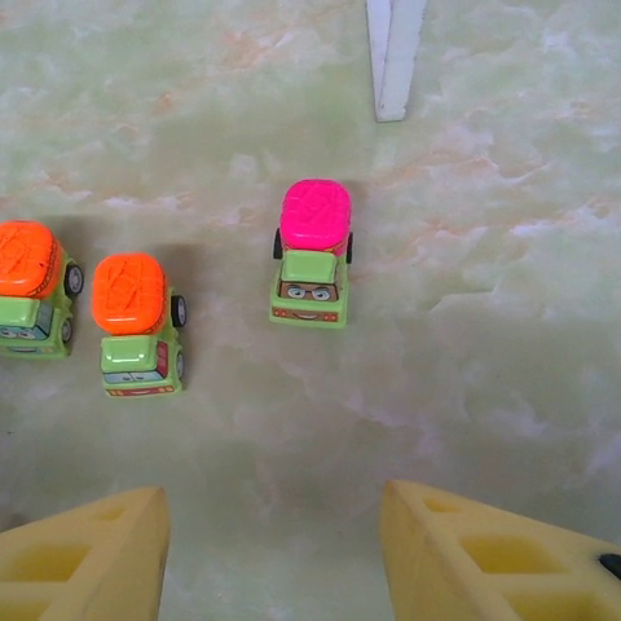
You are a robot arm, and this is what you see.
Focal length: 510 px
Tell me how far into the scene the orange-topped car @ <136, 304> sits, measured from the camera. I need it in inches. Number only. 6.9
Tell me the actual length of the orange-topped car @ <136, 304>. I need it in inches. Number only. 2.1
